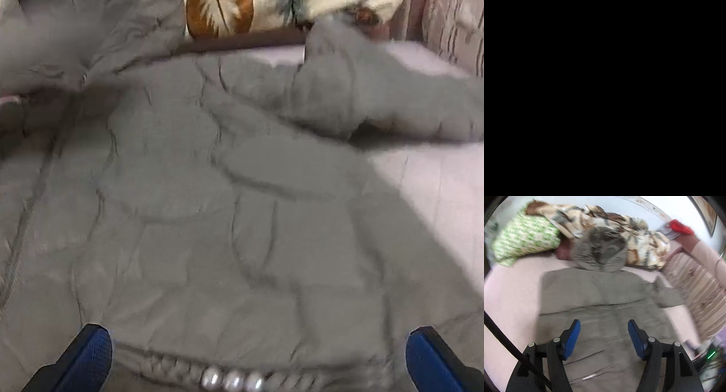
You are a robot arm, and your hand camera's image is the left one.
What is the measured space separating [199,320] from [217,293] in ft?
0.06

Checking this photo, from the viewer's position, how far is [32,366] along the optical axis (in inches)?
5.78

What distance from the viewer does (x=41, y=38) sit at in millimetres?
425

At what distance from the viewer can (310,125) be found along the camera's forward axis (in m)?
0.31

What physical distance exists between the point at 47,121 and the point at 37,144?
0.161 feet

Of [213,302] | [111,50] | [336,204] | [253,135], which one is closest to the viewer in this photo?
[213,302]

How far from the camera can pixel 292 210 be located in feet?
0.73

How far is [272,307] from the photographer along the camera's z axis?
0.558 ft

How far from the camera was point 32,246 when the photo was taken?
21.9 centimetres

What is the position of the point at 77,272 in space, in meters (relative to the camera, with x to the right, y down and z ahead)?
(-0.100, 0.045, 0.197)

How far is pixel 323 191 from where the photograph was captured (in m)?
0.23

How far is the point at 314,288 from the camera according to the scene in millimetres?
176

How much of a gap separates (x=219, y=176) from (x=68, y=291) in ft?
0.43

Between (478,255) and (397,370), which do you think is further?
(478,255)

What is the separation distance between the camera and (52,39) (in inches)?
17.40

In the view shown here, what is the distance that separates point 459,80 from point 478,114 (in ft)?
0.30

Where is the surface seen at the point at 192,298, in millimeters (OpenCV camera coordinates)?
(-26, 52, 178)

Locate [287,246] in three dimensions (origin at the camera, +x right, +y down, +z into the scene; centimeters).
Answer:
(2.5, 2.8, 20.0)

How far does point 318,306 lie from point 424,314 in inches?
2.09

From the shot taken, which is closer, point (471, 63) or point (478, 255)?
point (478, 255)

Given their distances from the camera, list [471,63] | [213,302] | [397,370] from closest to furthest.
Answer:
[397,370] < [213,302] < [471,63]

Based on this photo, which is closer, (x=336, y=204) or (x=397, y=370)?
(x=397, y=370)

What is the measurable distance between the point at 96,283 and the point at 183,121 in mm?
198
